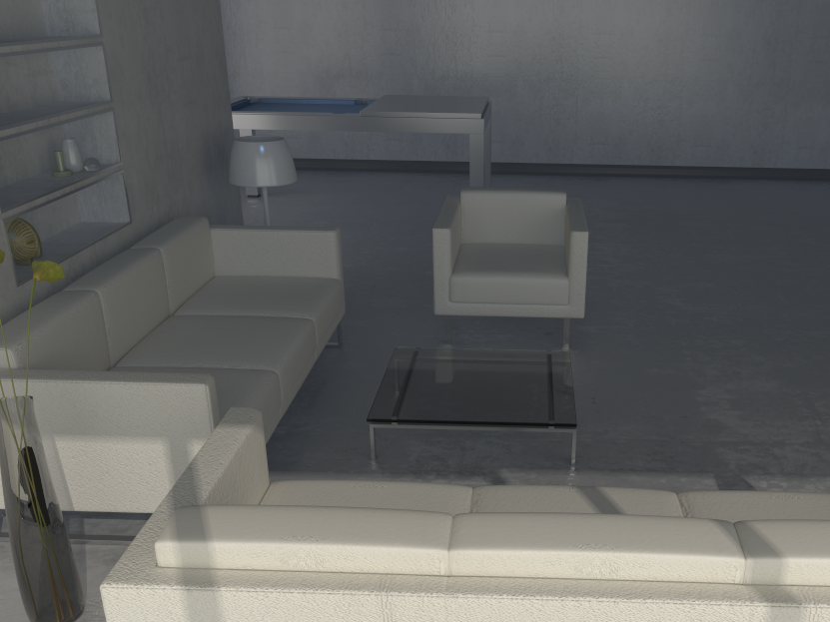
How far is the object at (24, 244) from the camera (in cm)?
321.8
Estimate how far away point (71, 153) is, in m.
3.517
